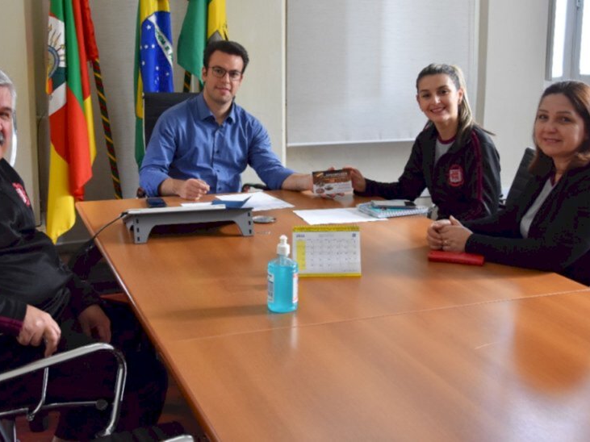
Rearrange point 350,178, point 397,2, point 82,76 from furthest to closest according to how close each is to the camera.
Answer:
point 397,2 → point 82,76 → point 350,178

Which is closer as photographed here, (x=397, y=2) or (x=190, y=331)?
(x=190, y=331)

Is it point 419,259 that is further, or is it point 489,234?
point 489,234

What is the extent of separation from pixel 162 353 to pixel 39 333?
17.5 inches

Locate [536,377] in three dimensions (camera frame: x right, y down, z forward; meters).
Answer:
(0.43, 0.28, 1.42)

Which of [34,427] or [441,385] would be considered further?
[34,427]

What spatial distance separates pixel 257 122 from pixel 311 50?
1.52 m

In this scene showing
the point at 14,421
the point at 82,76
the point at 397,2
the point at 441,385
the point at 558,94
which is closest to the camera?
the point at 441,385

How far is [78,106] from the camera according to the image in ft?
13.4

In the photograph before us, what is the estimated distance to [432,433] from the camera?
3.94 ft

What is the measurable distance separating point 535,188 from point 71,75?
2.54 metres

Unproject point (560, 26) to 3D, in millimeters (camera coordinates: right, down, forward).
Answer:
(1845, -1356, 5566)

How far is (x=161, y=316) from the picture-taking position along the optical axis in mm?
1732

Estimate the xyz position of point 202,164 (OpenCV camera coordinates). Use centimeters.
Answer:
(-41, -25, 347)

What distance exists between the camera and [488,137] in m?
2.97

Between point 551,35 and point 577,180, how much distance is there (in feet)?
11.5

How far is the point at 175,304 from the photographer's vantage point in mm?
1821

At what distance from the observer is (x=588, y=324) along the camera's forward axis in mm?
1694

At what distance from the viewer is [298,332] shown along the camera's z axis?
163 centimetres

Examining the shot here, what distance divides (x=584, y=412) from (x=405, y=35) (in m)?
4.19

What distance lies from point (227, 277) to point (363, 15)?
338 centimetres

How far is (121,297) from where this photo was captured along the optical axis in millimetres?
2568

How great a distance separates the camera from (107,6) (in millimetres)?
4373
